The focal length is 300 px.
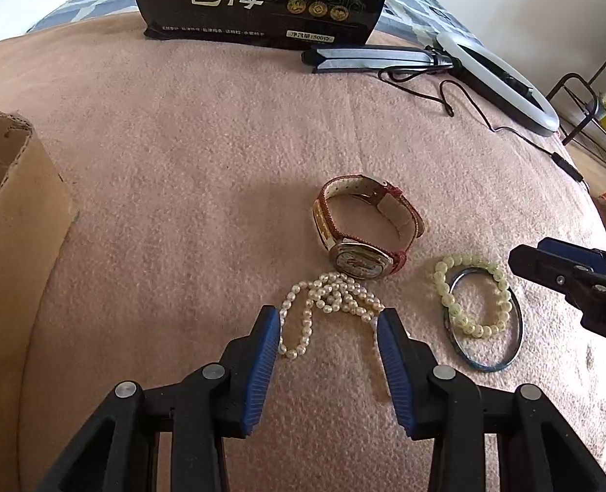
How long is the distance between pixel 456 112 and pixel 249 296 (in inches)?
11.11

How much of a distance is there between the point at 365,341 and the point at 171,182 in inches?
5.36

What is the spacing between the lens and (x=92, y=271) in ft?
0.415

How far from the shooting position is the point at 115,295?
0.125m

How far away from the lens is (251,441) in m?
0.109

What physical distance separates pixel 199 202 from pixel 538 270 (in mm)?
193

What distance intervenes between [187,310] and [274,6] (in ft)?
0.842

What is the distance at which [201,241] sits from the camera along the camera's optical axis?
0.147 meters

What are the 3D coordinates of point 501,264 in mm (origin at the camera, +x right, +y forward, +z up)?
(143, 183, -14)

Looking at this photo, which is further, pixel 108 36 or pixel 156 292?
pixel 108 36

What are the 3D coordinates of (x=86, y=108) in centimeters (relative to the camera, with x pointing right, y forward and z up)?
(-17.2, 17.1, 10.4)

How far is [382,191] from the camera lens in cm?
17.0

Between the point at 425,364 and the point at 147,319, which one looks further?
the point at 147,319

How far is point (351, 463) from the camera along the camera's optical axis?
11.1cm

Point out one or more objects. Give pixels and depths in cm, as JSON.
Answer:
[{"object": "pink blanket", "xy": [178, 165], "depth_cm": 16.6}]

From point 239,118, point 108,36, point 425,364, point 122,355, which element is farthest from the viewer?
point 108,36

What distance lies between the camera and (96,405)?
99 mm

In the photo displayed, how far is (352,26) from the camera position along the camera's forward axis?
0.226 m
